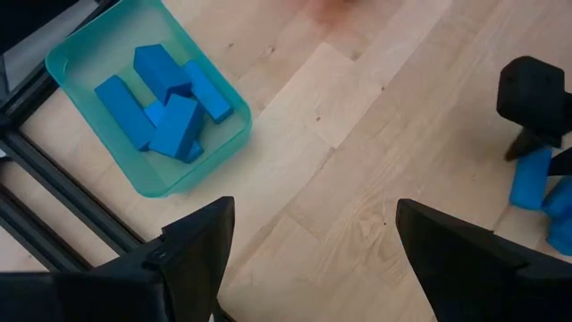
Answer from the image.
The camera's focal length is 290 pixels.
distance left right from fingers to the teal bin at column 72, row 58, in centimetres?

25.1 cm to the left, roughly.

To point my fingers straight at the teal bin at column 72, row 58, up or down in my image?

Up, in its own frame.

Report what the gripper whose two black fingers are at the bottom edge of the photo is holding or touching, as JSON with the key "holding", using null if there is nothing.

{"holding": null}

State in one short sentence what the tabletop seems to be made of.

The tabletop seems to be made of light-coloured wood.

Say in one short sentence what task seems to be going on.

Blue blocks seem to be getting sorted or packed into a container by robot grippers.

